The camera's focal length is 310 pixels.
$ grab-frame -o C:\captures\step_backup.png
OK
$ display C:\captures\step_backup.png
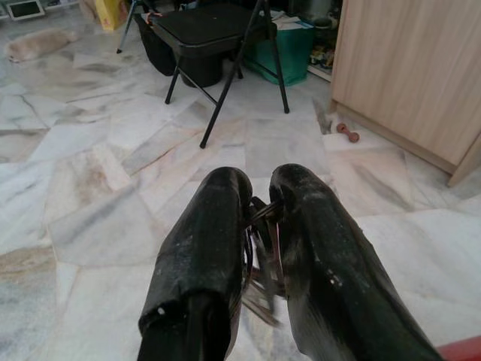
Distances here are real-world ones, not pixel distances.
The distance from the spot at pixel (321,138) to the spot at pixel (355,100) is 187mm.
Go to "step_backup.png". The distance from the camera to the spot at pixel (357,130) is 1198mm.
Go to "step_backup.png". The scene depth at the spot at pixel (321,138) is 1187mm.
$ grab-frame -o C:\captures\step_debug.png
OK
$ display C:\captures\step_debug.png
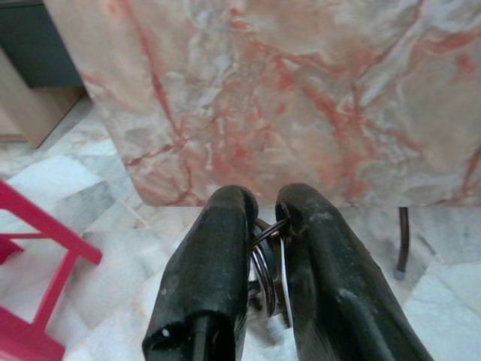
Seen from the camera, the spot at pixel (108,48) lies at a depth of 474mm.
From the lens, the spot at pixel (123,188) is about 1083mm away.
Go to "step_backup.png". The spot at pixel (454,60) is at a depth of 804mm.
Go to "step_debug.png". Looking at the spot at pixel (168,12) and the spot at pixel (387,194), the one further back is the spot at pixel (387,194).
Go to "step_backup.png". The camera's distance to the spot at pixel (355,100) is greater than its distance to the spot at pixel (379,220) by 237mm.
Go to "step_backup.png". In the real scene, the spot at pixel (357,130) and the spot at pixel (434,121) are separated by 312mm, point to point.
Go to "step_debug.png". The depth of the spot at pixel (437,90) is 474mm.
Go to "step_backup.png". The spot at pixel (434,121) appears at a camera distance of 914mm.
